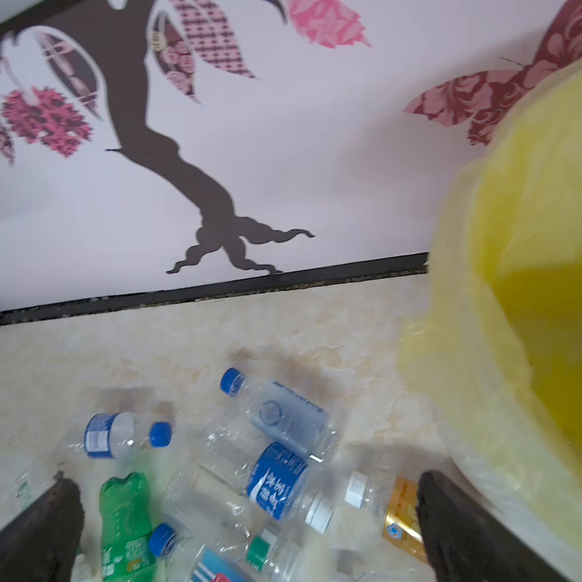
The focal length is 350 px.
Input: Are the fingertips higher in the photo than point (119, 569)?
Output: Yes.
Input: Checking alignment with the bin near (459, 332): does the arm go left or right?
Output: Looks like right.
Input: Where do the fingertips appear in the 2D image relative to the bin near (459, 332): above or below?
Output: In the 2D image, the fingertips are below the bin near (459, 332).
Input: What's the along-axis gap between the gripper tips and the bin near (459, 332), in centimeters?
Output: 6.9 centimeters.
